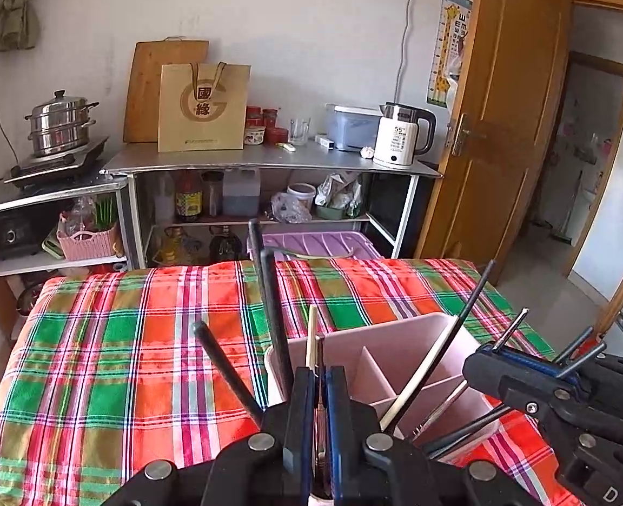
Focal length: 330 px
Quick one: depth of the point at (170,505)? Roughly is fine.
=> ~0.05 m.
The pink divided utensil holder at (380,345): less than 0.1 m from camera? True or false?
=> False.
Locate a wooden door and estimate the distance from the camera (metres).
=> (499,128), 1.24 m
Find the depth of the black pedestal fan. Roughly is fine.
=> I can't spot any black pedestal fan.
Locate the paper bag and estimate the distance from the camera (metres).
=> (203,108), 1.04 m
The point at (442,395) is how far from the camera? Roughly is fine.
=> ~0.21 m.
